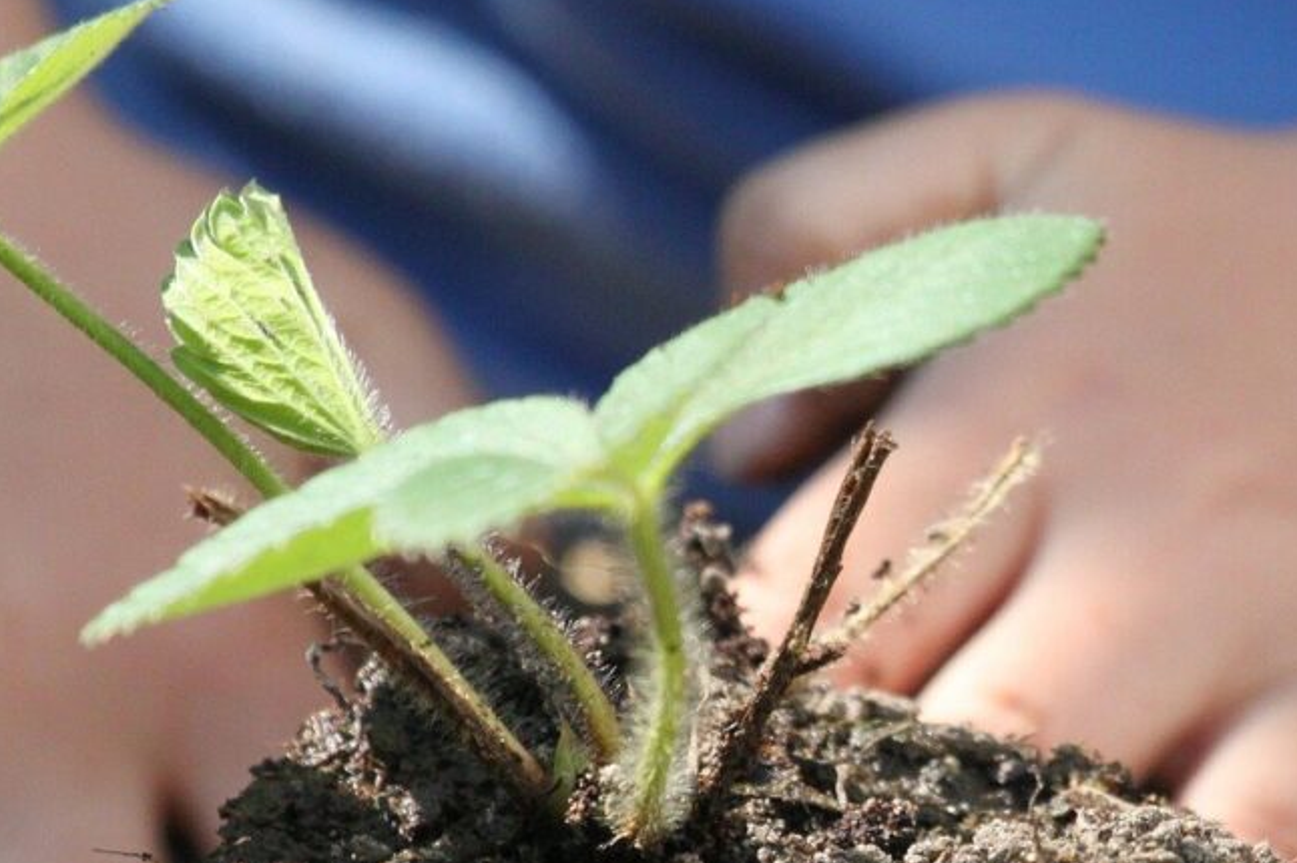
Figure out the length of the fuzzy leaf at (386, 506). Reply in plain English.
Tip to tip, the fuzzy leaf at (386, 506) measures about 0.034 m.

What would the green leaf at (838, 332) measure tip to tip? Reply in plain English.
Based on the photo, the length of the green leaf at (838, 332) is estimated at 0.035 m.

Where along the depth axis is the green leaf at (838, 332), counting from the camera? Reply in plain English.
The z-distance from the camera to the green leaf at (838, 332) is 0.237 m.

Depth of the fuzzy leaf at (386, 506) from the viewer? Reply in plain English.
The camera sees the fuzzy leaf at (386, 506) at a depth of 0.222 m.

